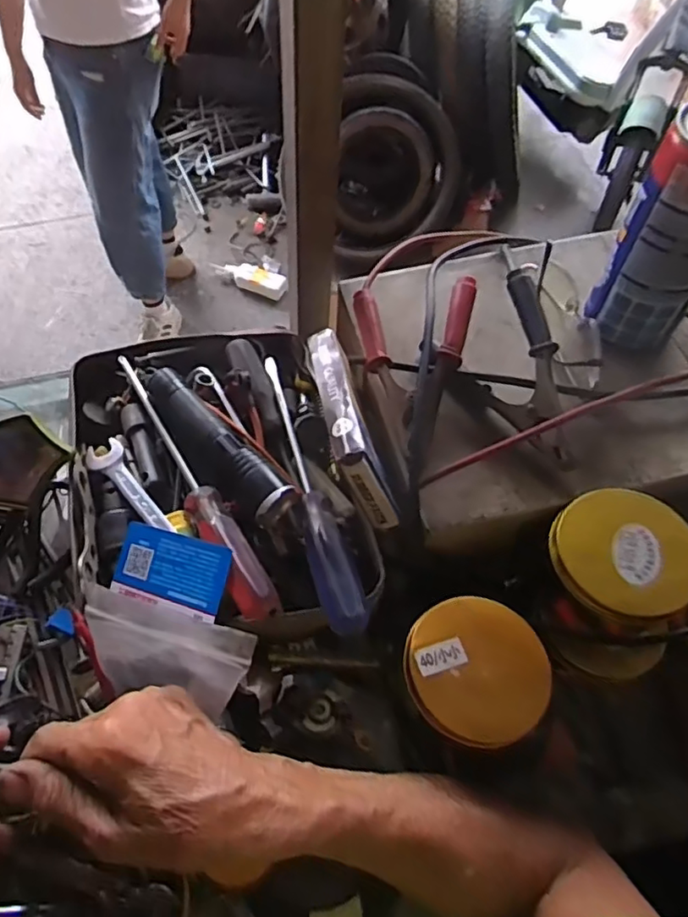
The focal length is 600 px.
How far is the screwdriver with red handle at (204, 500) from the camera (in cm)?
41.4
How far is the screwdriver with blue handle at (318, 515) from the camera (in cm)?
41.1
